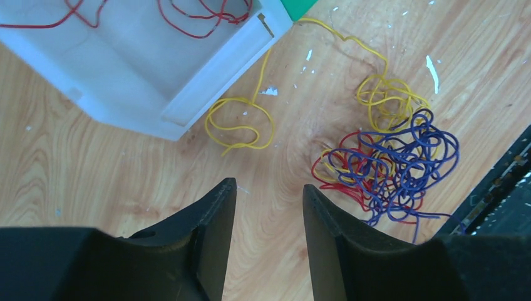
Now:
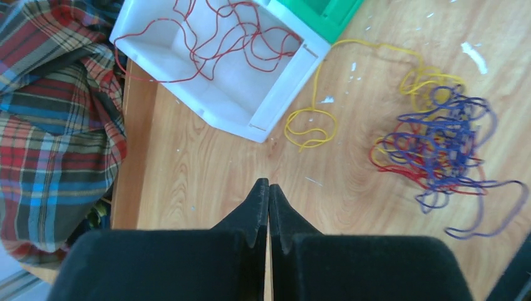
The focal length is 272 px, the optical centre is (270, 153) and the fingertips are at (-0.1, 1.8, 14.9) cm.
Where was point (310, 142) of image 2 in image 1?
[240, 143]
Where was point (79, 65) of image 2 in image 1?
out of view
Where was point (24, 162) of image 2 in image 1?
out of view
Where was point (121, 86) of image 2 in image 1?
out of view
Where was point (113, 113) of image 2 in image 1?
out of view
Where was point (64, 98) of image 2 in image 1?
out of view
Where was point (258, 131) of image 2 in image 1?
[175, 127]
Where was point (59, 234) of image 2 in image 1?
out of view
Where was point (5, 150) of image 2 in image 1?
out of view
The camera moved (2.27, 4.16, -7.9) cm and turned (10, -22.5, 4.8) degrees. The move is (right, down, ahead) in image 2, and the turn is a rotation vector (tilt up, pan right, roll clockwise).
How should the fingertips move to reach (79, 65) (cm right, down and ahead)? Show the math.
Same point in image 1: out of view, so can't triangulate
Depth by eye ≈ 27.2 cm
Right of the camera ≈ -19.4 cm
Down from the camera ≈ -8.9 cm
From the fingertips = (right, down, depth) - fingertips = (-19.4, -8.9, 27.2) - (-0.1, 1.8, 14.9) = (-19.3, -10.7, 12.3) cm
Between the fingers? no
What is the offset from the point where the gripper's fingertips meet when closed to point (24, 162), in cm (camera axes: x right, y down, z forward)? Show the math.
Same point in image 1: out of view, so can't triangulate
Depth by eye ≈ 24.4 cm
Right of the camera ≈ -22.4 cm
Down from the camera ≈ 0.8 cm
From the fingertips = (right, down, depth) - fingertips = (-22.4, 0.8, 24.4) - (-0.1, 1.8, 14.9) = (-22.3, -1.0, 9.5) cm
Between the fingers? no
